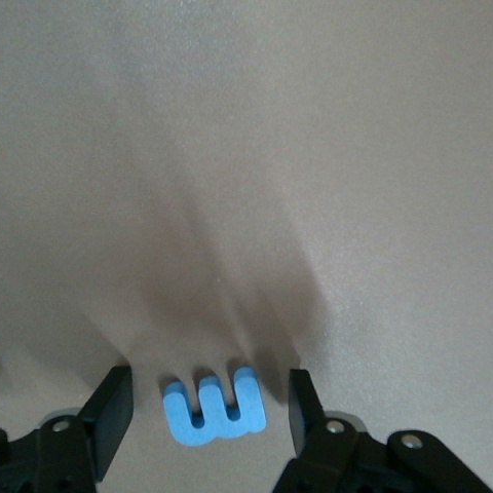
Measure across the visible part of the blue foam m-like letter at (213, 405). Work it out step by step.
Actual size ≈ 2.3 cm
Edge pixels: (207, 377), (220, 437)
Size in pixels = √((220 − 207)² + (437 − 377)²) = 61 px
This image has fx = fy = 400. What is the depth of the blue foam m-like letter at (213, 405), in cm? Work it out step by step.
Distance = focal length × actual size ÷ size in pixels = 400 × 2.3 ÷ 61 = 15.1 cm
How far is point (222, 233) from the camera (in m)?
0.142
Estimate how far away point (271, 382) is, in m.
0.154
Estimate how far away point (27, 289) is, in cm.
14.3
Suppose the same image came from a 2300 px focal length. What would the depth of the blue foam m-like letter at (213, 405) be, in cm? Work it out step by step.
Distance = focal length × actual size ÷ size in pixels = 2300 × 2.3 ÷ 61 = 86.7 cm
